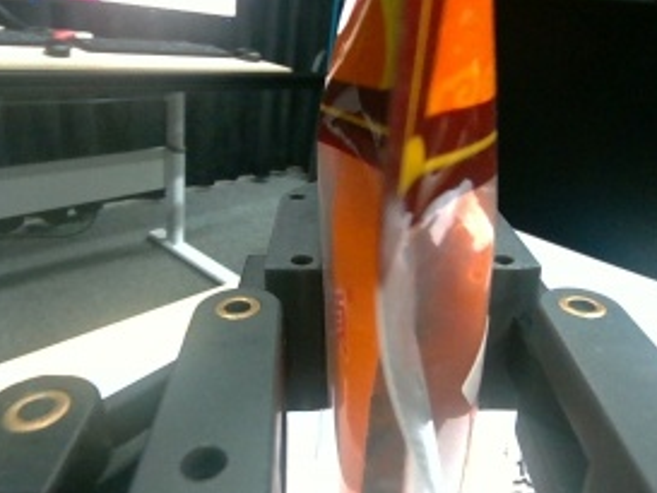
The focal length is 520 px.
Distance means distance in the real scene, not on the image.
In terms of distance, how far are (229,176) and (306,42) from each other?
2.603 feet

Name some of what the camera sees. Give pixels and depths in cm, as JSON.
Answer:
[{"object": "packet", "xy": [415, 253], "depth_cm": 6.3}]

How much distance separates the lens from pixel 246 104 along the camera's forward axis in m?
2.58

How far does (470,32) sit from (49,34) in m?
1.61

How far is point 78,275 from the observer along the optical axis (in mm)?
1759

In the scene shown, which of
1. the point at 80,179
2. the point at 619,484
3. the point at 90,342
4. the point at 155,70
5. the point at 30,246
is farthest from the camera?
the point at 30,246

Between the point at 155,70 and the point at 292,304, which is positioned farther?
the point at 155,70

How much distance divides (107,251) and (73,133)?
0.44 metres

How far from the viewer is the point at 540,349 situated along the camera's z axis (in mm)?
75

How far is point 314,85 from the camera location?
1.46m

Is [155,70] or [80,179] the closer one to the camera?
[155,70]

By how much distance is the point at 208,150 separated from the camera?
251.4 centimetres

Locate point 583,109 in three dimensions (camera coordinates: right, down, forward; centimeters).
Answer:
(51.9, -27.9, 104.1)

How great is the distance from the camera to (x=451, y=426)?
74mm

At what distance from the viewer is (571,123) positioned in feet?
3.50

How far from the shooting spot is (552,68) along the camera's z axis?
109.8 centimetres

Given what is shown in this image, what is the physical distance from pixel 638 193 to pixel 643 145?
9.0 cm

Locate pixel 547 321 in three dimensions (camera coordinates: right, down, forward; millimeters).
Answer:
(31, 11, 74)
